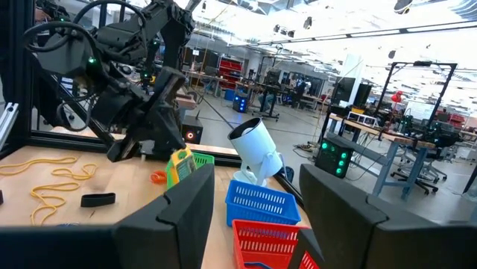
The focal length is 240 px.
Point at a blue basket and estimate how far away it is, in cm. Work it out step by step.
Location: (250, 196)
Endpoints: (226, 203), (295, 201)
Size in the image = √((295 - 226)² + (203 - 201)²) = 69 px
Real size ≈ 15.7 cm
Distance = focal length · real size / size in the image = 240 · 15.7 / 69 = 54.6 cm
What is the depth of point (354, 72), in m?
3.995
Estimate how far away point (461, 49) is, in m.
3.676
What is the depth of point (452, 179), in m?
4.491
